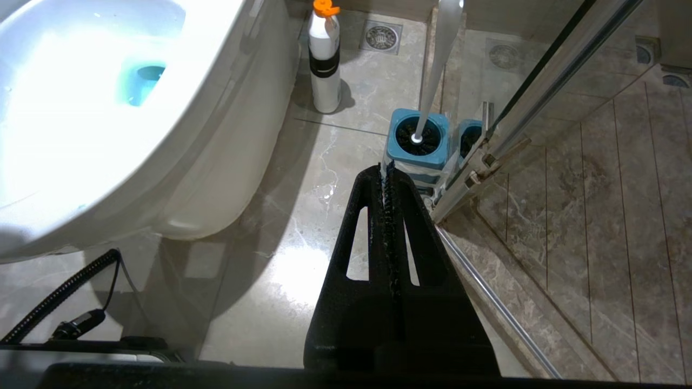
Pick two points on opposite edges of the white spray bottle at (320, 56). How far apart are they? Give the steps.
Actual span: about 5.6 cm
Edge pixels: (309, 56), (339, 56)
Span in pixels = 339 - 309 = 30 px
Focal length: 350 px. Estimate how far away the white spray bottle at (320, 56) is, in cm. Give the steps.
Depth = focal length * actual span / span in pixels = 350 * 5.6 / 30 = 65.3 cm
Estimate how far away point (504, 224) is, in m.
0.70
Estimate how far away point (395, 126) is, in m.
0.60
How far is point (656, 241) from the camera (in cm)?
70.8
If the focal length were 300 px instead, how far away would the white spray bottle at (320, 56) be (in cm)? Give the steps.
Depth = focal length * actual span / span in pixels = 300 * 5.6 / 30 = 56.0 cm
